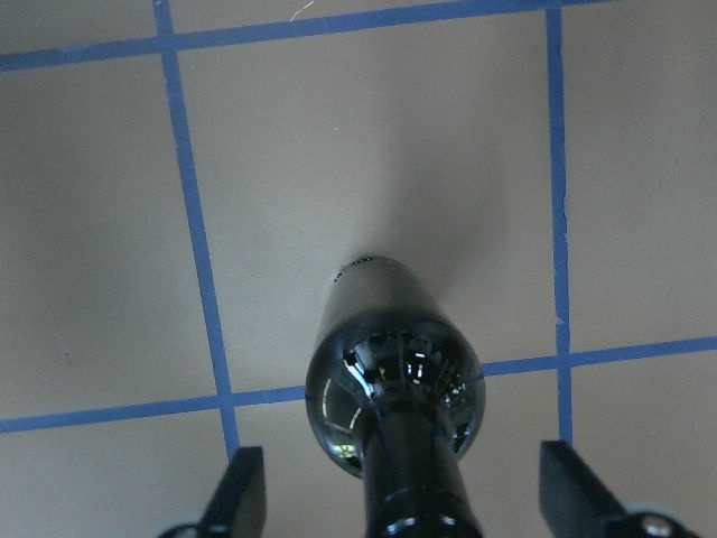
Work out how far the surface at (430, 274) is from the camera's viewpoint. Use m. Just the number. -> 0.355
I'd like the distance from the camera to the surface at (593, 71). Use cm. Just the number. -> 33.2
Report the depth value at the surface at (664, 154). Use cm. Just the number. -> 34.4
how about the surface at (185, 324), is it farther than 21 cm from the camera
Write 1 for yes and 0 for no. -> 1
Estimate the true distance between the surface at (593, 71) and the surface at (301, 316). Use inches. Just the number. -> 9.8
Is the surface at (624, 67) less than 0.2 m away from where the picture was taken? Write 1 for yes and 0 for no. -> 0
